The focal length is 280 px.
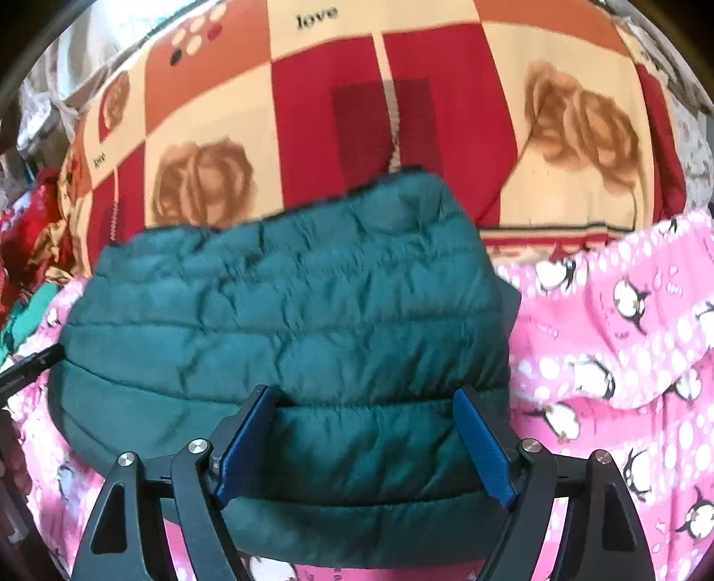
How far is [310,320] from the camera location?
142 millimetres

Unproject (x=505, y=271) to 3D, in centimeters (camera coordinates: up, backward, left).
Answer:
(4.5, -24.2, -14.4)

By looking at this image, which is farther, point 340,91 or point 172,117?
point 172,117

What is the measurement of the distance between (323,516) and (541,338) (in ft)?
0.72

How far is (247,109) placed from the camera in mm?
243

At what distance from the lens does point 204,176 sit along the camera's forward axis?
28.2cm

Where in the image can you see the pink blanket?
[624, 357]

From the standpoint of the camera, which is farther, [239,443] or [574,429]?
[574,429]

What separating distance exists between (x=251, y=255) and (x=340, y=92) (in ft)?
0.68

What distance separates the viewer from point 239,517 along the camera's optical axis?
0.300ft

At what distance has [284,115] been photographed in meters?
0.24

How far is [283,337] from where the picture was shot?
0.14 meters

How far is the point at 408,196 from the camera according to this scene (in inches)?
7.49

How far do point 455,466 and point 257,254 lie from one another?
18.7cm

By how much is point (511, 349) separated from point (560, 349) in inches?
1.94

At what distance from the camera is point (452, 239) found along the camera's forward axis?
0.17 m

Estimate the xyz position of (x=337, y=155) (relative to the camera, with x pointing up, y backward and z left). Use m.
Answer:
(0.167, -0.252, 0.023)

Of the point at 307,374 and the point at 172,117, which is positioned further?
the point at 172,117
